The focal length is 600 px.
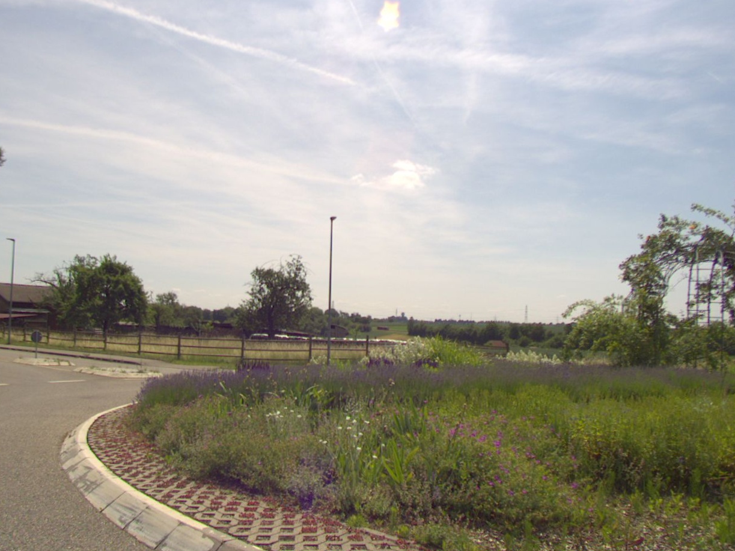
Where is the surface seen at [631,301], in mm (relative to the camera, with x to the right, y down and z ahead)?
(4785, 486, 11863)

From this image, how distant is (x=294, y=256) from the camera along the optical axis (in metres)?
51.8

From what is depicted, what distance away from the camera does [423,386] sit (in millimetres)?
7131

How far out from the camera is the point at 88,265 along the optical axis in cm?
5357

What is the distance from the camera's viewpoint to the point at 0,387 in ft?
52.6

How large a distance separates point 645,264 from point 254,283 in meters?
41.3

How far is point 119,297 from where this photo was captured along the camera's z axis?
5203cm

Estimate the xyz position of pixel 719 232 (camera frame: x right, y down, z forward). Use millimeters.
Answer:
(6528, -764, 12443)

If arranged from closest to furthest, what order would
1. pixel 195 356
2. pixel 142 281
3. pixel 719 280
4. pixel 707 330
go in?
pixel 707 330
pixel 719 280
pixel 195 356
pixel 142 281

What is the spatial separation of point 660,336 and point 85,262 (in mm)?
60910

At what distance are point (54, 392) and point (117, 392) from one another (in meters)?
1.74

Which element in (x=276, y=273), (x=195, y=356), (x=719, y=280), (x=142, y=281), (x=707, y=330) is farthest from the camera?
(x=142, y=281)

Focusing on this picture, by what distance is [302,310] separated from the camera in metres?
51.5

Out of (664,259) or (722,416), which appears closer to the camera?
(722,416)

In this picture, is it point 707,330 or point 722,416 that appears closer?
point 722,416

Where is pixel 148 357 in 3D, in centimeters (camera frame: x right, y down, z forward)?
(-1319, 476, 3439)

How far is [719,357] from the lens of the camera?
10.8 metres

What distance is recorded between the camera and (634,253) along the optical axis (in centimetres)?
1226

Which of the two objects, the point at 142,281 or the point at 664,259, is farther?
the point at 142,281

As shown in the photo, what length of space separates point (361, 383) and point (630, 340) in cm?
616

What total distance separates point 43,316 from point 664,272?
7288 centimetres

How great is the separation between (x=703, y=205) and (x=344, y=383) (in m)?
9.06

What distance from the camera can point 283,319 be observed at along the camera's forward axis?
51478 millimetres
